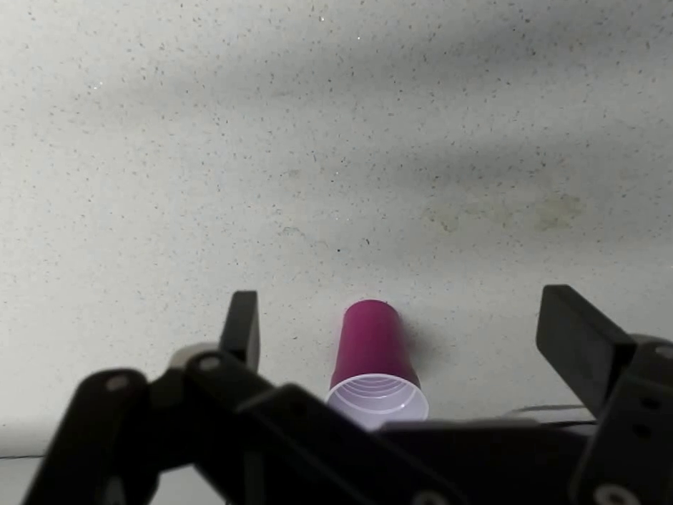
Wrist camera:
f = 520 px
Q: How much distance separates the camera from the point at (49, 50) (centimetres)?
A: Around 39.7 cm.
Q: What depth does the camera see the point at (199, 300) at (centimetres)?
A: Around 54.6 cm.
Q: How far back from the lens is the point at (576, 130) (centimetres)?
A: Around 44.0 cm.
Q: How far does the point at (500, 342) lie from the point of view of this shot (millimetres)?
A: Around 580 mm.
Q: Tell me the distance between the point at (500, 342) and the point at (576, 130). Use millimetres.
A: Around 243 mm.
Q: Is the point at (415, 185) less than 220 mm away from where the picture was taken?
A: No.
